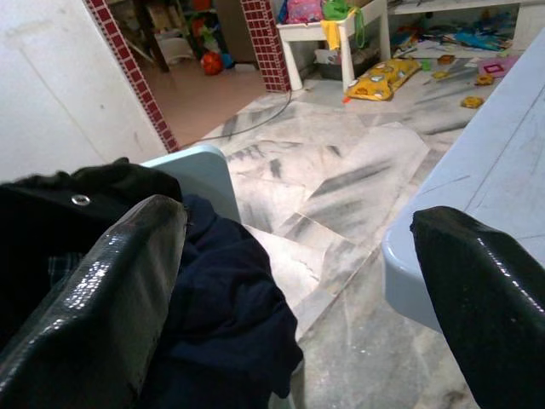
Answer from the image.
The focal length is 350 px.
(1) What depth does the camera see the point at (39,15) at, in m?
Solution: 1.204 meters
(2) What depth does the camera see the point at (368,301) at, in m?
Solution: 0.947 meters
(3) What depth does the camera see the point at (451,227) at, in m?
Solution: 0.082 meters
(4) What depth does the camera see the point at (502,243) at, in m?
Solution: 0.071 meters
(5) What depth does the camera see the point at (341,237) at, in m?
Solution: 1.138 meters
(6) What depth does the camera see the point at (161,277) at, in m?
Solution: 0.081 meters
